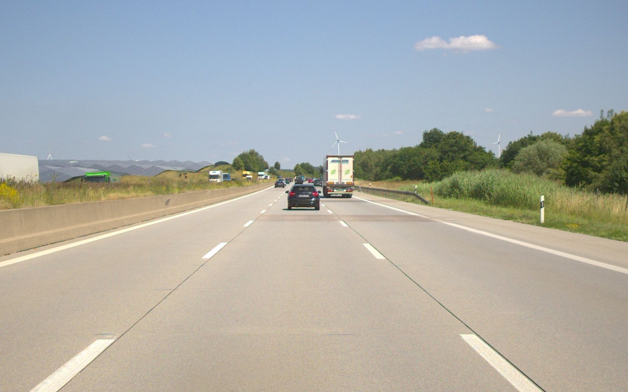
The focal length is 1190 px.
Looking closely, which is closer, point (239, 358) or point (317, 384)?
point (317, 384)

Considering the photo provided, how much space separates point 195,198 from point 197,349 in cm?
5360

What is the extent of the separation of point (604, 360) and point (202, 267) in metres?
11.3

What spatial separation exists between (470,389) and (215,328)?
4.01 m

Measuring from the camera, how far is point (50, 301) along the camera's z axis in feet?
48.7

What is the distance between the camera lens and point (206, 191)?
7126cm

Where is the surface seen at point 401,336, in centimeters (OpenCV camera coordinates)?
(87, 139, 1176)

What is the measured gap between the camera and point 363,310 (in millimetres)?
14041

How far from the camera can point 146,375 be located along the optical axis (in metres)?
9.40

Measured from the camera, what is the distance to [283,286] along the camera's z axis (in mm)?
17201

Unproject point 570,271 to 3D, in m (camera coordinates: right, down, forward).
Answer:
(4.31, 1.27, 19.98)

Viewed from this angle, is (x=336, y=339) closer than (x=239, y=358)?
No

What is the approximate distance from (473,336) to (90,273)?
9.20m

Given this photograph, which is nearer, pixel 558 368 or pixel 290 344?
pixel 558 368

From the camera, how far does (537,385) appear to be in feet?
29.3

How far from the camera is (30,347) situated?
10.8 meters

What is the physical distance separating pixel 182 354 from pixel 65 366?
3.78ft

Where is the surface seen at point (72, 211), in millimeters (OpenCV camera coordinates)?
(-6321, 415, 30994)

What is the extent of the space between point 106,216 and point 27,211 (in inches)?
389

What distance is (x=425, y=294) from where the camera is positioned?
16.2 meters

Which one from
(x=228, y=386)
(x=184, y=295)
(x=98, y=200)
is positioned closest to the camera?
(x=228, y=386)

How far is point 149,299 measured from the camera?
15.1m

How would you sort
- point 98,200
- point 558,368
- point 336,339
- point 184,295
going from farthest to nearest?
point 98,200 → point 184,295 → point 336,339 → point 558,368
